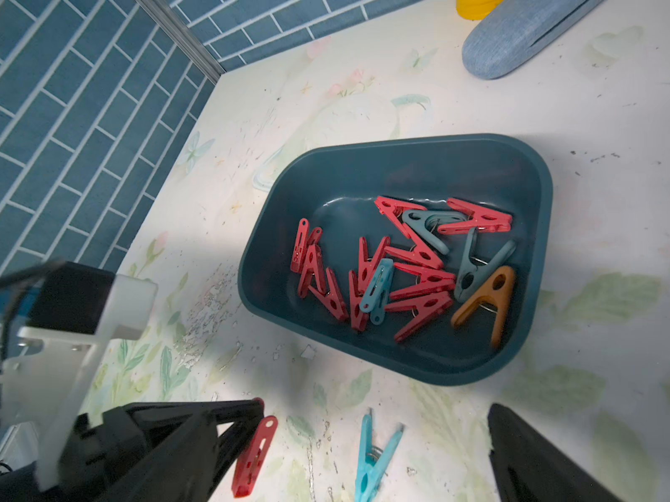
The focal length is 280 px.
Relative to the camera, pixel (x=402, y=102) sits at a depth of 14.2 in.
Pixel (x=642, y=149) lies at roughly 8.1 in from the camera.
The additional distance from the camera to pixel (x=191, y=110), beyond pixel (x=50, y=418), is 23.5 in.
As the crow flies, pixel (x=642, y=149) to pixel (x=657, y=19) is 5.0 in.
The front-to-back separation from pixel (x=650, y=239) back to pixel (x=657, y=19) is 2.2 in.
